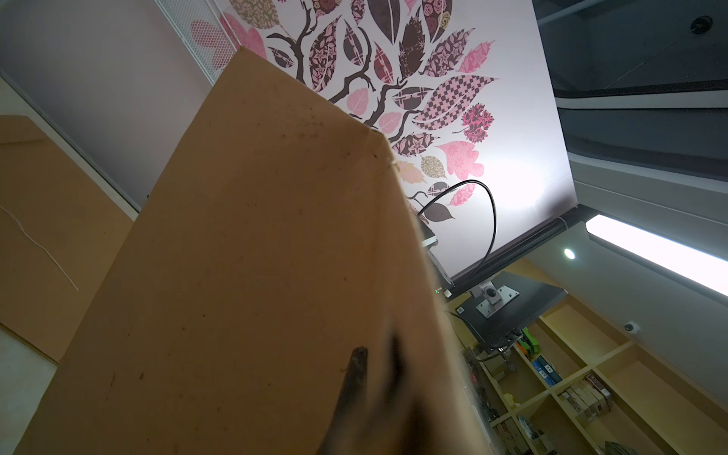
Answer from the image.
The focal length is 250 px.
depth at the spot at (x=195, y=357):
12.7 cm
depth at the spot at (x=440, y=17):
53.0 cm
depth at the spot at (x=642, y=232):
56.1 cm
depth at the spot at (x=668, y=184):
166.9 cm
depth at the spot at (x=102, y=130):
50.9 cm
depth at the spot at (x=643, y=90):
139.8 cm
